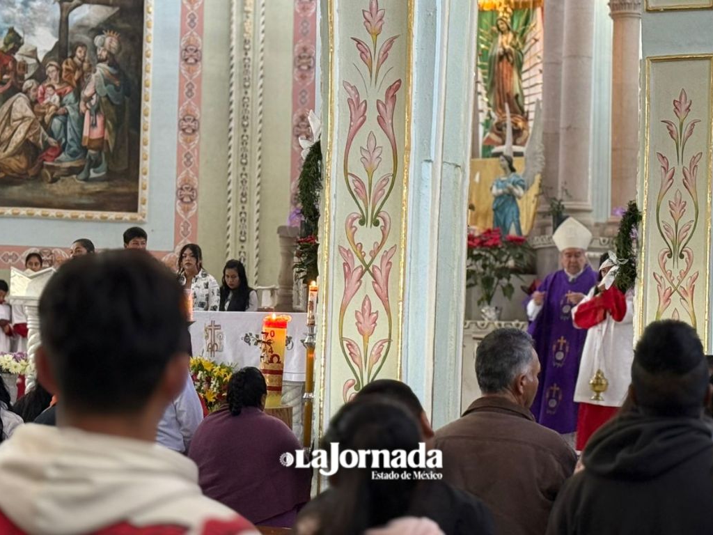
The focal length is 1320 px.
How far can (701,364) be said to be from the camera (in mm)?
2778

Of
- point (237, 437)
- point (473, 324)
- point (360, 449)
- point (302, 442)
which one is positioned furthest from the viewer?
point (473, 324)

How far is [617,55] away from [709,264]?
6290 millimetres

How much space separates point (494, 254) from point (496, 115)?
2338 millimetres

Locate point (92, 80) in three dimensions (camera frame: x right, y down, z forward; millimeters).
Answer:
(-2952, -2089, 14755)

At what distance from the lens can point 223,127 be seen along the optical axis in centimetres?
1531

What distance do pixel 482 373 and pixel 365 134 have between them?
5.60ft

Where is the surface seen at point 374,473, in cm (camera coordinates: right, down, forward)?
(3, 29, 188)

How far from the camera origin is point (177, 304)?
162 cm

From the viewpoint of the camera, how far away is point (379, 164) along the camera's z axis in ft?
17.0

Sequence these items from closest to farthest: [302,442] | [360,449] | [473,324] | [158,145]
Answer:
[360,449]
[302,442]
[473,324]
[158,145]

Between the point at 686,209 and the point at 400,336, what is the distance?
10.6 feet

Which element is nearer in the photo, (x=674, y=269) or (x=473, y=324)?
(x=674, y=269)

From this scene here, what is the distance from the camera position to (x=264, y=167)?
15395mm

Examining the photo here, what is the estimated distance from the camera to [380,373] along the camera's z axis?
5.16 metres

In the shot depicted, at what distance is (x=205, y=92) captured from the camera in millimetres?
15226

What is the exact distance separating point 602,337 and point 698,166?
195 cm

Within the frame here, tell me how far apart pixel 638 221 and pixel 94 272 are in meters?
6.76

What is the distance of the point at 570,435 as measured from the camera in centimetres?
1066

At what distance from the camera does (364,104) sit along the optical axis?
5.21 m

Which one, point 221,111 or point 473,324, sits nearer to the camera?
point 473,324

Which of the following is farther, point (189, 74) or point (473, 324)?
point (189, 74)

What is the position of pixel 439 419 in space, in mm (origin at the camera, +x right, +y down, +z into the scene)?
(329, 603, 5253)
